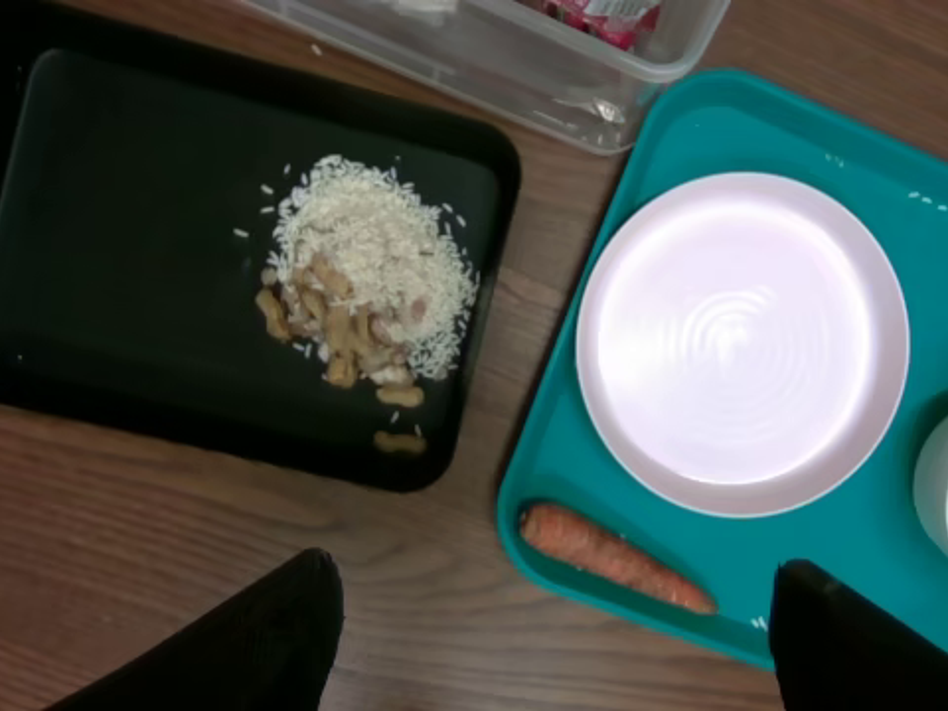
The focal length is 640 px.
Which is nearer the gripper: the carrot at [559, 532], or the black tray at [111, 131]?
Answer:
Closest is the carrot.
Distance from the end of the fingers to the white plate at [743, 348], please.
Answer:
About 29.3 cm.
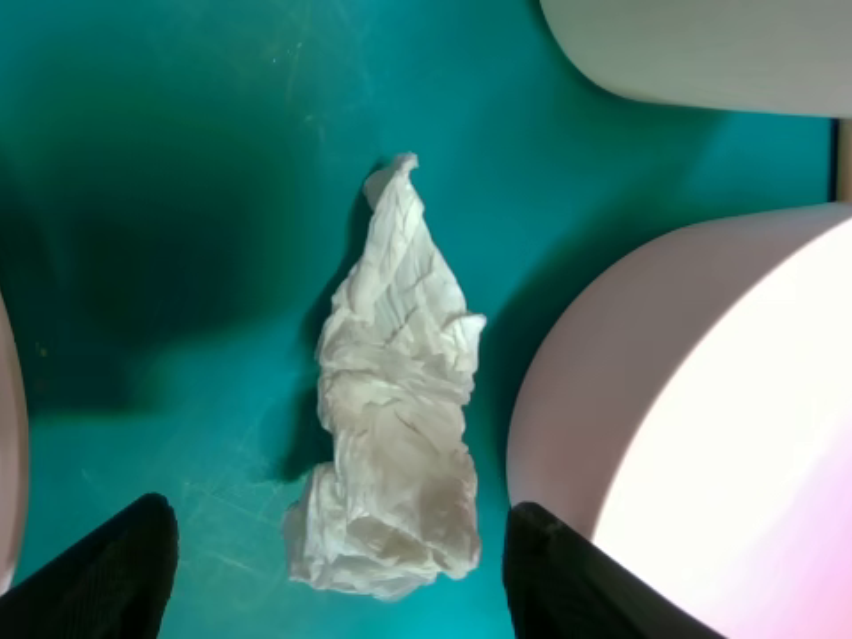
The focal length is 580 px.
Distance from the end of the fingers to the tissue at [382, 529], please.
Answer:
About 1.6 cm.
